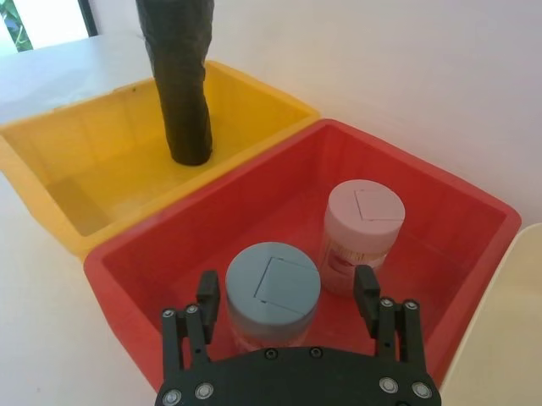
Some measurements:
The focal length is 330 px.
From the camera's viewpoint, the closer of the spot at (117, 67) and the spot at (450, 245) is the spot at (450, 245).
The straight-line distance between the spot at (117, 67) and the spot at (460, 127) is 51 centimeters.
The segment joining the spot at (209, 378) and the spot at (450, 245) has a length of 21 centimeters.
